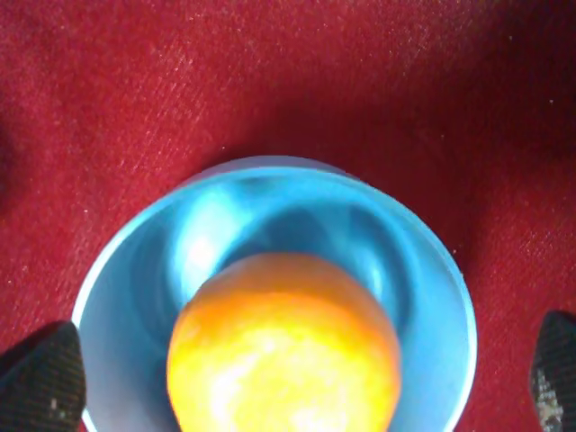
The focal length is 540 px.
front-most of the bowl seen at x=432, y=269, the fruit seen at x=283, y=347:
The fruit
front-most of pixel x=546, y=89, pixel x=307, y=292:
Pixel x=307, y=292
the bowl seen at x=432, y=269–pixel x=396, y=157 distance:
4.5 cm
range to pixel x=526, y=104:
19.7 cm
